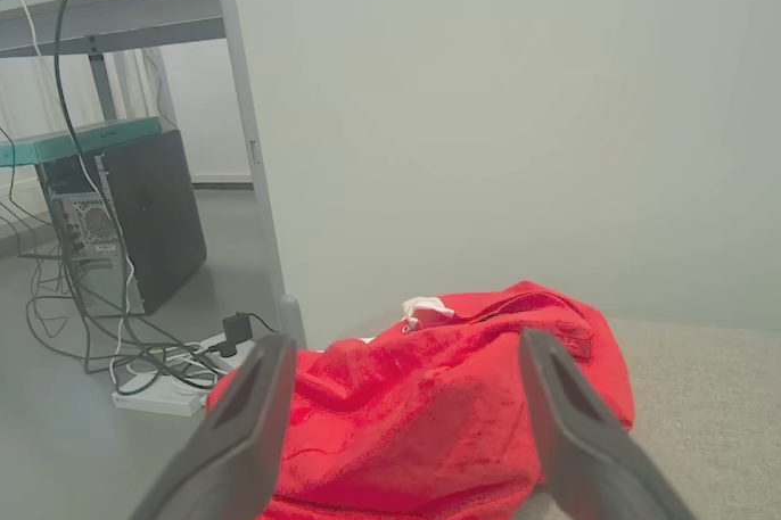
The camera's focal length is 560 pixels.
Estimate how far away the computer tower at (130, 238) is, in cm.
156.5
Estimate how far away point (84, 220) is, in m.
1.504
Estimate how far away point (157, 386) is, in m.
1.192
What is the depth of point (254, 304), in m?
1.685
